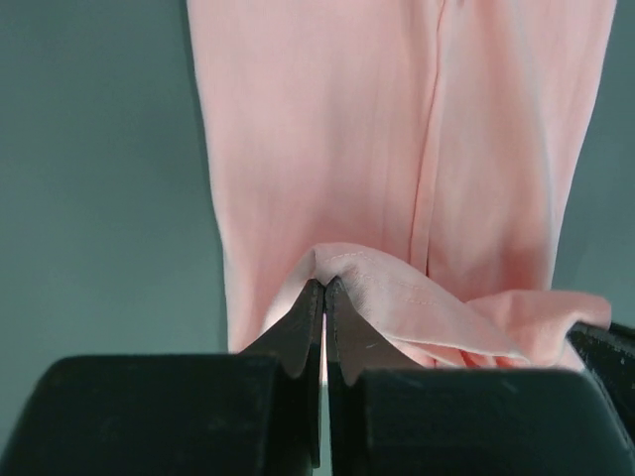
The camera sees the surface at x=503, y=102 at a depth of 7.9 inches.
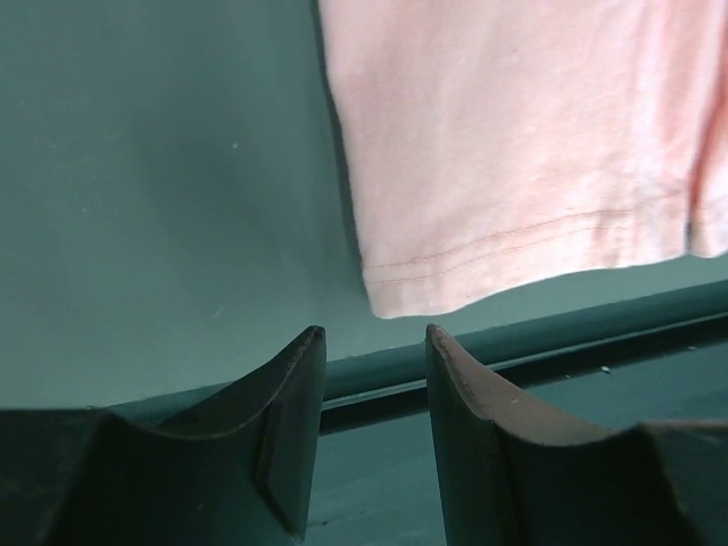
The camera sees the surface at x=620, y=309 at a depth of 8.6 inches.
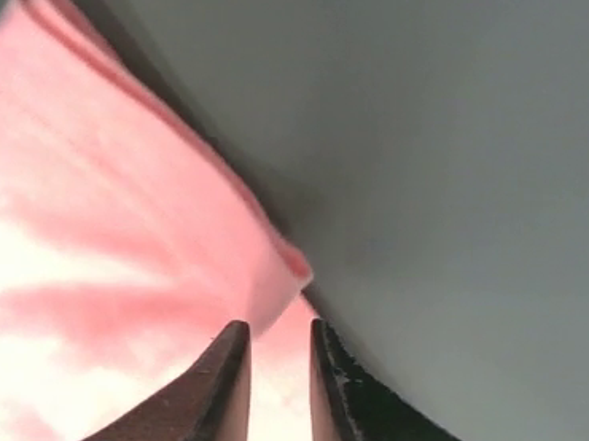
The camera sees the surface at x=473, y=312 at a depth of 6.3 inches.
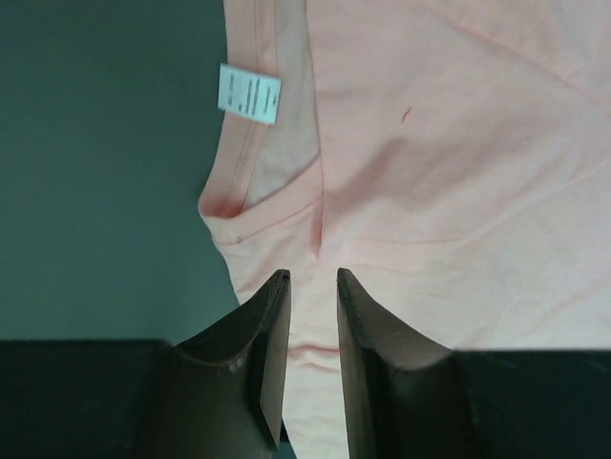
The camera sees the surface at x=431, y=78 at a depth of 8.6 inches.
